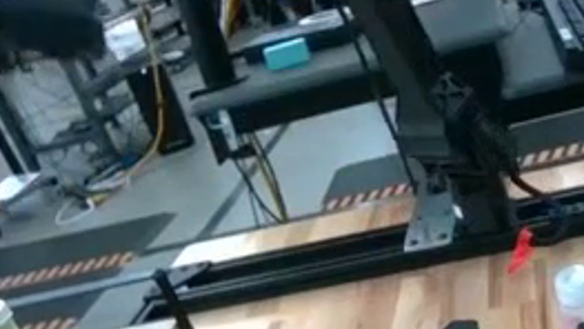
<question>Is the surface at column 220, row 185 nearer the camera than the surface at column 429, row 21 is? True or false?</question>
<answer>false</answer>
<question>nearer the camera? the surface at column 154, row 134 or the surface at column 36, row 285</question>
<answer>surface at column 36, row 285</answer>
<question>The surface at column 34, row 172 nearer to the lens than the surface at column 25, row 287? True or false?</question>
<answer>false</answer>
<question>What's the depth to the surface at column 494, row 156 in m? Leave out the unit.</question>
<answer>0.66</answer>
